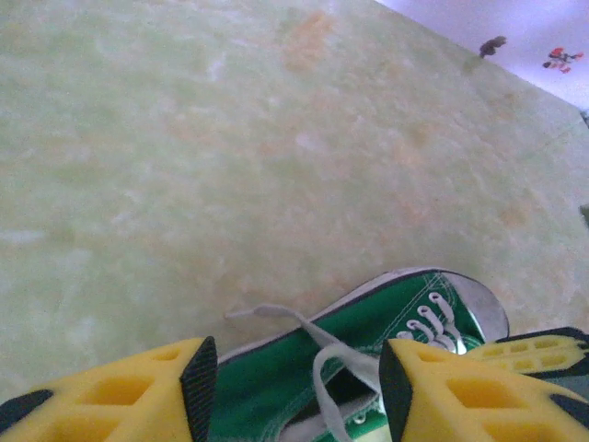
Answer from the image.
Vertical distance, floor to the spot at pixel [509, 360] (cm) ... 10
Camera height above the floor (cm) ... 21
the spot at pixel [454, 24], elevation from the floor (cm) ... 2
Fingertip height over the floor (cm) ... 13
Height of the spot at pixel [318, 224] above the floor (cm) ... 0
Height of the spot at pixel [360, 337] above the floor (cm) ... 3
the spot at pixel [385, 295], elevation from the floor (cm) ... 3
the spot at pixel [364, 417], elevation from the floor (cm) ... 4
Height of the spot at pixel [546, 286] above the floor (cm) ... 0
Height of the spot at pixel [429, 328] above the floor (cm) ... 4
